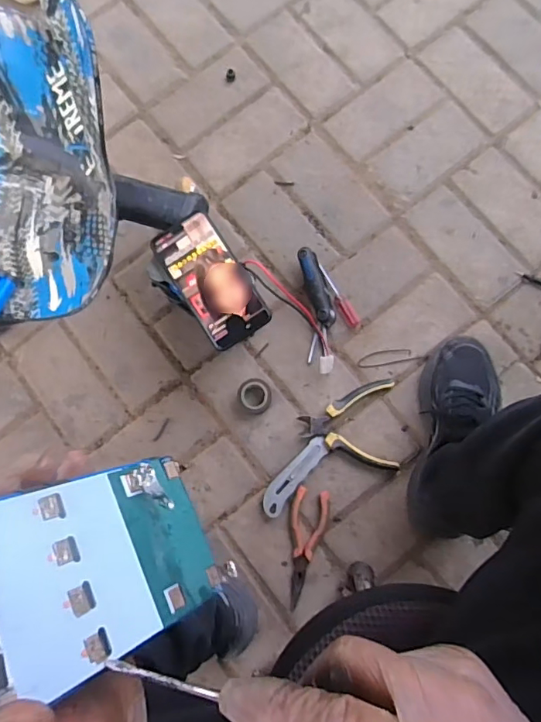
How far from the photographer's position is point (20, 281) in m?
0.60

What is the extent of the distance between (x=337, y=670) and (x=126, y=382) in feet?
1.99

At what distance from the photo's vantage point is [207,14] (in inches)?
32.83

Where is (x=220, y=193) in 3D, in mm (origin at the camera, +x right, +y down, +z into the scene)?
(-78, -261, 788)

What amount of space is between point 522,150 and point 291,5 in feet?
1.44

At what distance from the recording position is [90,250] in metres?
0.61

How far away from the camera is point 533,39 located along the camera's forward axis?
78.5cm

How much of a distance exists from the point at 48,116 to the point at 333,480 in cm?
59.5

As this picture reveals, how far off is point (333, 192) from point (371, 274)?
141mm

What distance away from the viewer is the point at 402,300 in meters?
0.74

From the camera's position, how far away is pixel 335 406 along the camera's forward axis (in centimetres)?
70.8

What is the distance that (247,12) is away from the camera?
0.82 metres

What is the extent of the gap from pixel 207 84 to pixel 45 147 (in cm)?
30.5

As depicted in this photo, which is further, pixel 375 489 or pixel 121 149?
pixel 121 149

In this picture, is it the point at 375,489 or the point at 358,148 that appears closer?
the point at 375,489

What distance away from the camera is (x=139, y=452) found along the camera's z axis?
730 mm

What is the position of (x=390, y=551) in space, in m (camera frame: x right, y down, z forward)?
(0.166, 0.263, 0.688)

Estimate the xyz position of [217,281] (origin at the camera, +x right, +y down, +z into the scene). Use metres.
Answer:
(-0.064, -0.095, 0.607)

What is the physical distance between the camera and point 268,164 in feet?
2.58

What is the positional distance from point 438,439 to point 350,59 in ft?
2.01
